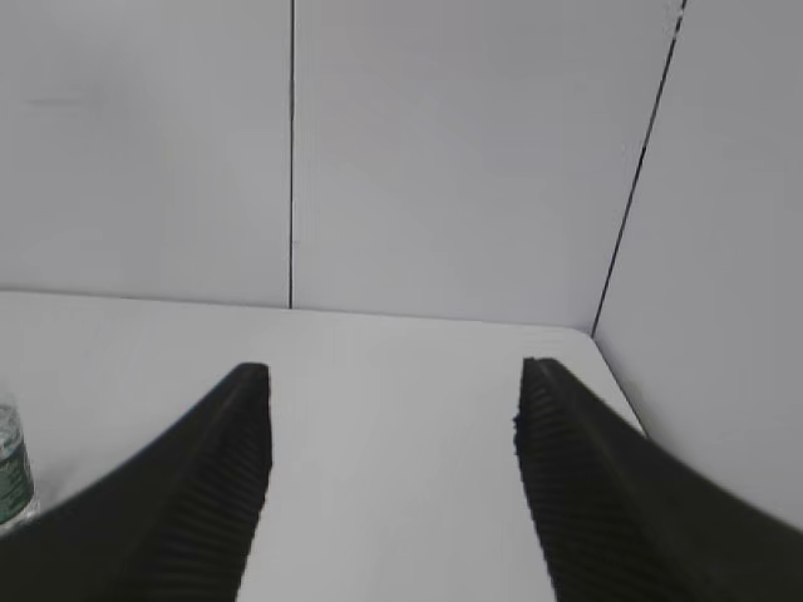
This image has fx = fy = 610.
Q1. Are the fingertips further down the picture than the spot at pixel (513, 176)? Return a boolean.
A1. true

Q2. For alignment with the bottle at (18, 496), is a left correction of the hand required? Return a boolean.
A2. true

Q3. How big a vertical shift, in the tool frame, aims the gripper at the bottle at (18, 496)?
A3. down by 24.1 cm

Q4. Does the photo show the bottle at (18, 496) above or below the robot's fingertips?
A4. below

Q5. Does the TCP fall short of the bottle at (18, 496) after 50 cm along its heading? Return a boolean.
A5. false

